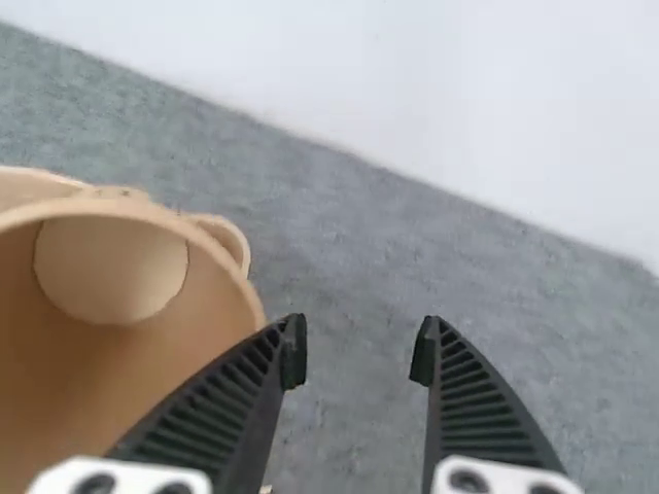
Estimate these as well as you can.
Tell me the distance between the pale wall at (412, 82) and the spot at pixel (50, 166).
284 mm
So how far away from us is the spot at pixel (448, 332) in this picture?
122 mm
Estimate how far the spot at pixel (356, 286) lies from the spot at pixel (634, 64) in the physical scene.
270 mm
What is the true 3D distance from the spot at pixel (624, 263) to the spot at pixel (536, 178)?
179 mm
